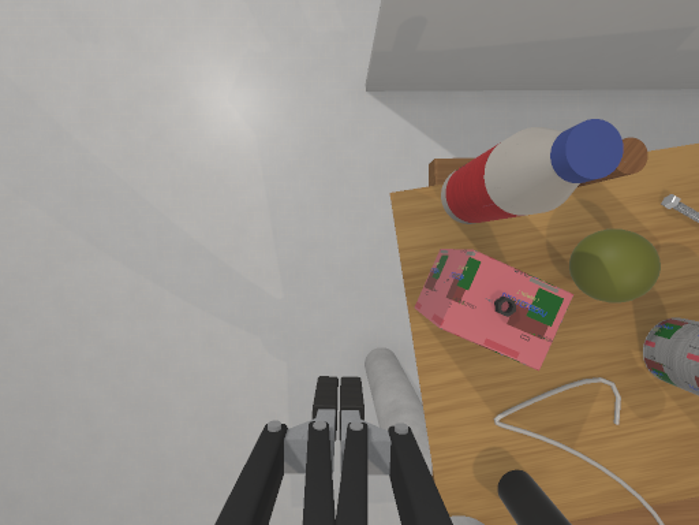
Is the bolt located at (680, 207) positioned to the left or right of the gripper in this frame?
right
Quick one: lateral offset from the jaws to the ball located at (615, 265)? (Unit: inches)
right by 8.9 inches
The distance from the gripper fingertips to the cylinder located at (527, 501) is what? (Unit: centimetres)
27.8 centimetres
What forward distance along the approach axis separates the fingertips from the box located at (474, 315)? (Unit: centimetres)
10.2 centimetres
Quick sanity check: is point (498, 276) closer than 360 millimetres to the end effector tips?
yes
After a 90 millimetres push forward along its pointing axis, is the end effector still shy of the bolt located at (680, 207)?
yes
